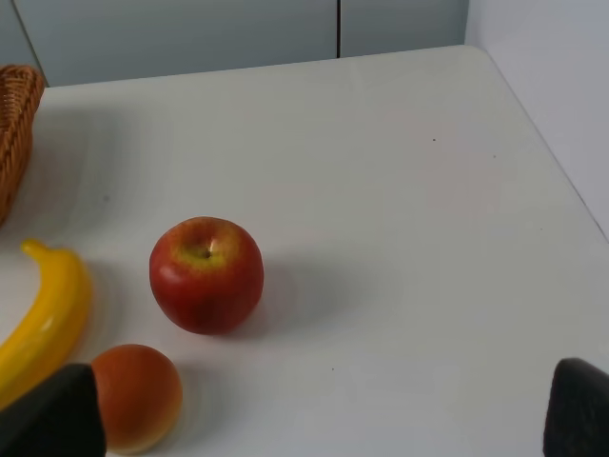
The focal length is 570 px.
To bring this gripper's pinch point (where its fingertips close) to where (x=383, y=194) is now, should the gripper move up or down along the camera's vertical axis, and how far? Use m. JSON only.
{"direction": "up", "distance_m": 0.065}

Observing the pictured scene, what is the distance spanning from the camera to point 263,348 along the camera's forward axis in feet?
1.365

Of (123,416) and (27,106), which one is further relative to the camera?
(27,106)

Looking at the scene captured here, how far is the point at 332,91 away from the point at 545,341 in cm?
33.8

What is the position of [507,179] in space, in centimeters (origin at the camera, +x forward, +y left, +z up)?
(52.4, -18.6, 4.8)

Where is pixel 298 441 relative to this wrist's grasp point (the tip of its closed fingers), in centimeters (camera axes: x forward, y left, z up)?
(25.2, 0.7, -10.4)

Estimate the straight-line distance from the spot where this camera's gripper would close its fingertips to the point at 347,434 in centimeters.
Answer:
27.4

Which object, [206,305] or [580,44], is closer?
[206,305]

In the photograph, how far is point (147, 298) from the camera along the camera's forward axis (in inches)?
17.65

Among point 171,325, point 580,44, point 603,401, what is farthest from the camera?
point 580,44

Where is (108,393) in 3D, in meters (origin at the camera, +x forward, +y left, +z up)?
(0.344, 0.115, -0.096)

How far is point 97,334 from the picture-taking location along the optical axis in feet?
1.405

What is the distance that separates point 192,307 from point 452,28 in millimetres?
573

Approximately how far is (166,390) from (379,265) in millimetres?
194

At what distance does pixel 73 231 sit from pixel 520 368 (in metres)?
0.373

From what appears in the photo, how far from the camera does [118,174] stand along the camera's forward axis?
1.778ft

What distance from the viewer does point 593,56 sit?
46.2 centimetres

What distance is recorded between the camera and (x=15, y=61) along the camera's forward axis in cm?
76.5

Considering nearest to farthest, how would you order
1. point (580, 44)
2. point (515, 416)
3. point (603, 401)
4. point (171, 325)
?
point (603, 401), point (515, 416), point (171, 325), point (580, 44)

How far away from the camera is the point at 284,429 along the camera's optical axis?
37.7 cm

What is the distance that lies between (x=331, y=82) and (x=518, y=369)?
36.6 centimetres

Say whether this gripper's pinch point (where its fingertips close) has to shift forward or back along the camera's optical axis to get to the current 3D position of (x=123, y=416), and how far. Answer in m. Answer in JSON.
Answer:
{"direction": "forward", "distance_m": 0.221}

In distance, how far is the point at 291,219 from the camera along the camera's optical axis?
0.499 m

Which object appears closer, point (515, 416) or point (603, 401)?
point (603, 401)

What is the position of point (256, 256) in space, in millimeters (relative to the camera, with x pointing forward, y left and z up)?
(403, 33, -17)

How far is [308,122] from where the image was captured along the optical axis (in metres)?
0.586

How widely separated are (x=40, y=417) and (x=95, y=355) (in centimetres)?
34.4
